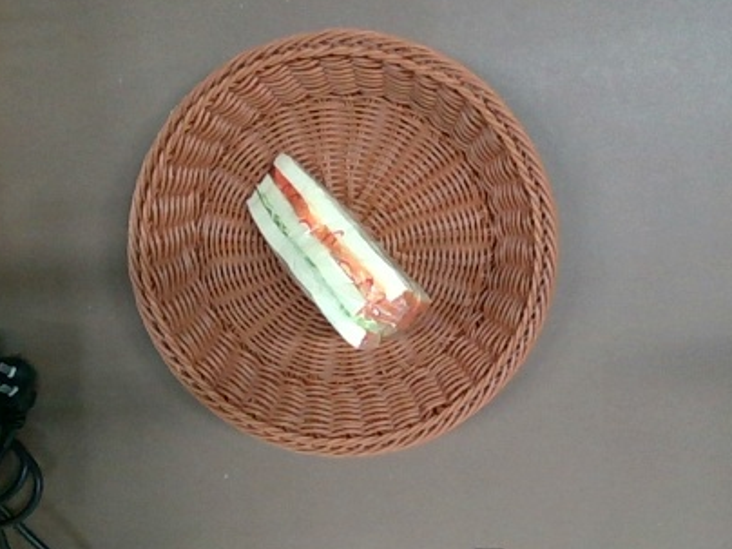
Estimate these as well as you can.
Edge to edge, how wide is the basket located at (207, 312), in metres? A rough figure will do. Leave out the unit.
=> 0.29
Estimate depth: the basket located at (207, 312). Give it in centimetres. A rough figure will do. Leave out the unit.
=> 53
